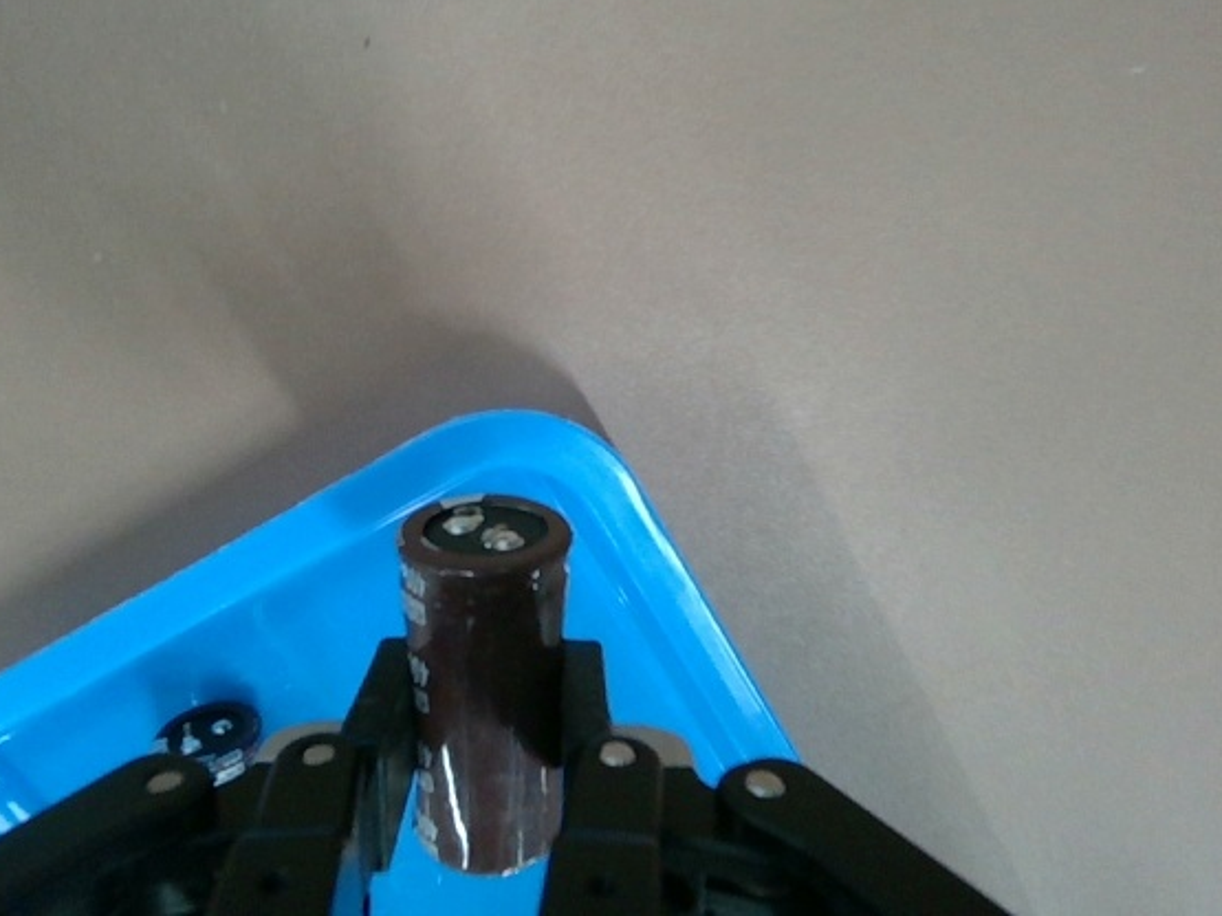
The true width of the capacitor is 0.025 m.
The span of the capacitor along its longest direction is 0.067 m.
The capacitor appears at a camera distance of 0.142 m.
